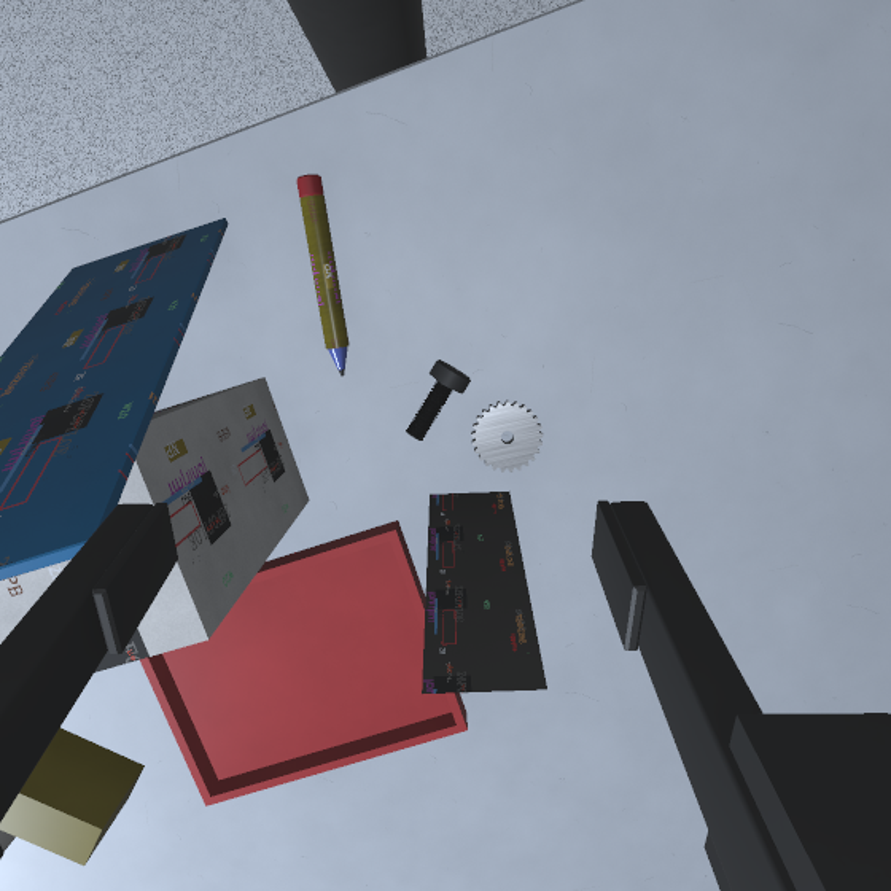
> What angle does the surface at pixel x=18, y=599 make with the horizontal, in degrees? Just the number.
0
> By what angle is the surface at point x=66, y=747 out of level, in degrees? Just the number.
90
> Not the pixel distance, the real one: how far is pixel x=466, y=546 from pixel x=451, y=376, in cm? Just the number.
9.4
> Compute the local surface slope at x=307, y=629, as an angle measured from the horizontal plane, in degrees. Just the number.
0
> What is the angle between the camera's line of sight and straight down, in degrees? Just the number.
11
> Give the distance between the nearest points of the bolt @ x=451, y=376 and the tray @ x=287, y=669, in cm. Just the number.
5.4
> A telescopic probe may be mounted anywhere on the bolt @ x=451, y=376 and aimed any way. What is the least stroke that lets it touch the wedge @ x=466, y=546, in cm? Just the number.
3.7
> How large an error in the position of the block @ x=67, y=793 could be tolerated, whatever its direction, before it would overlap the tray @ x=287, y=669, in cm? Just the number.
3.9
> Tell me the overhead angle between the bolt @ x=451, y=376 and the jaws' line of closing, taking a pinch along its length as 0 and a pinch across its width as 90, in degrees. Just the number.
59
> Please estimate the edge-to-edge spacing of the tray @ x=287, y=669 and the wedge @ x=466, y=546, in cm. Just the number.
1.4
